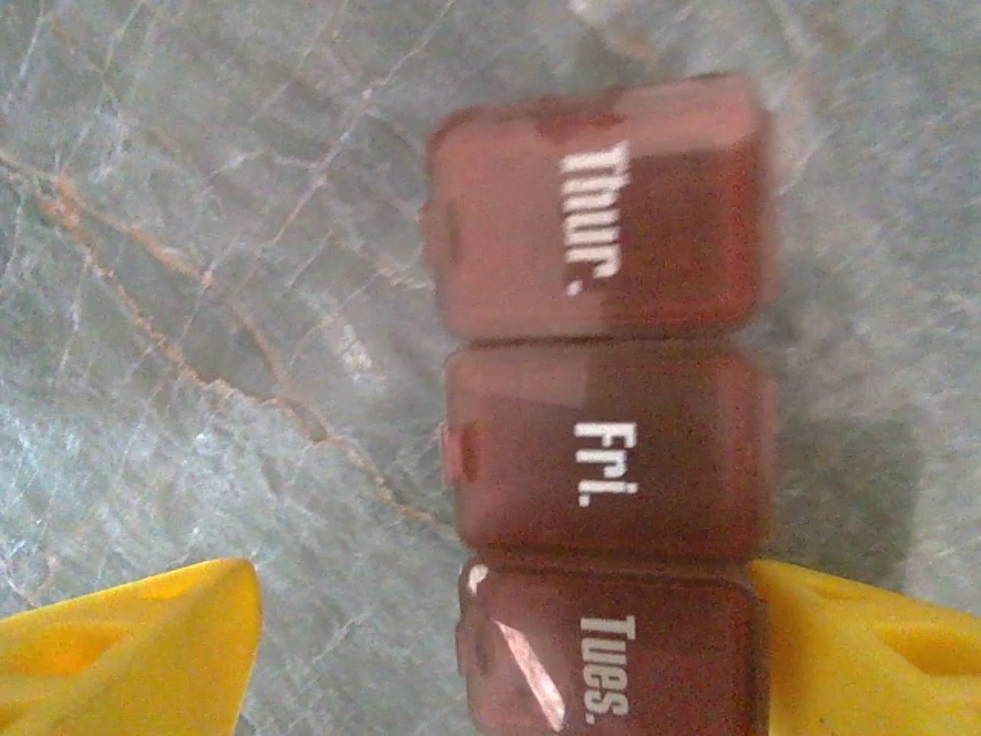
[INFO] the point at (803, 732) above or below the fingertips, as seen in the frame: below
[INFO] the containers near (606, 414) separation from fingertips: 3.9 cm
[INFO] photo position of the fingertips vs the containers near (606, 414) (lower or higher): lower
